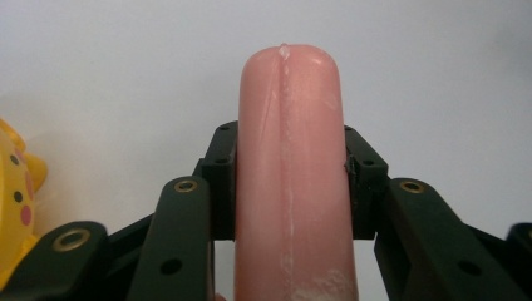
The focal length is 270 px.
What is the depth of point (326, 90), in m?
0.086
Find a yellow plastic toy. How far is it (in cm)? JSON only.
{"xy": [23, 168], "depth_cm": 14.0}
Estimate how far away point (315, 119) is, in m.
0.082
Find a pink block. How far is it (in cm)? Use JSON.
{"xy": [294, 265], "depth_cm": 6.8}
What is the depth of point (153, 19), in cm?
25.2
